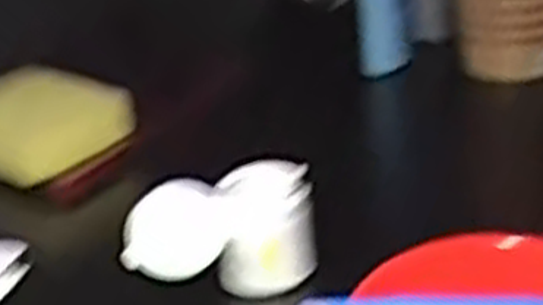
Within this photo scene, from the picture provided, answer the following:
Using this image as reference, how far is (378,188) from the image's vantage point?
2.974ft

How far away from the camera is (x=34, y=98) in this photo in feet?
2.320

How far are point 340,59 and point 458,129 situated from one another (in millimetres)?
141

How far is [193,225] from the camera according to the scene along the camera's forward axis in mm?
546

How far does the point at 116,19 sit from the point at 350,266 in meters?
0.276

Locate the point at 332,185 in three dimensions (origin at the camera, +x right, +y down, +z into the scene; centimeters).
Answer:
(5.0, 2.7, 93.6)

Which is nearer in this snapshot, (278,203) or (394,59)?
(278,203)

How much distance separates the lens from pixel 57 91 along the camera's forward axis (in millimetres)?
711

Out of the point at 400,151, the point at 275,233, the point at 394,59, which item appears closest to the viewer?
the point at 275,233

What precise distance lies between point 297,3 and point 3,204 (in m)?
0.305

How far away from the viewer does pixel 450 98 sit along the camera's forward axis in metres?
0.810

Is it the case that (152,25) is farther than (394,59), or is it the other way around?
(152,25)

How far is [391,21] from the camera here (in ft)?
2.540

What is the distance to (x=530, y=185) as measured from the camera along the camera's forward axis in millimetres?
814

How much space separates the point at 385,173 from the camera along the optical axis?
896mm

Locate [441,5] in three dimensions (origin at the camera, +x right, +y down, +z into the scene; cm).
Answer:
(11.9, -10.3, 80.1)

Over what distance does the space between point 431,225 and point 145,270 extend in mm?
392

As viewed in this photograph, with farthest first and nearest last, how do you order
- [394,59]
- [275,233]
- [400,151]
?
[400,151] > [394,59] > [275,233]

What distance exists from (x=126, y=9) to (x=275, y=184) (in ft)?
1.191

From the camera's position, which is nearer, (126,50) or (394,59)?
(394,59)

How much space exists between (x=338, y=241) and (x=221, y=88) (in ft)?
0.530

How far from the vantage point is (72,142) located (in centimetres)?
67.8

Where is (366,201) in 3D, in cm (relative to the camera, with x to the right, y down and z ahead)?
(7.7, 4.0, 92.1)
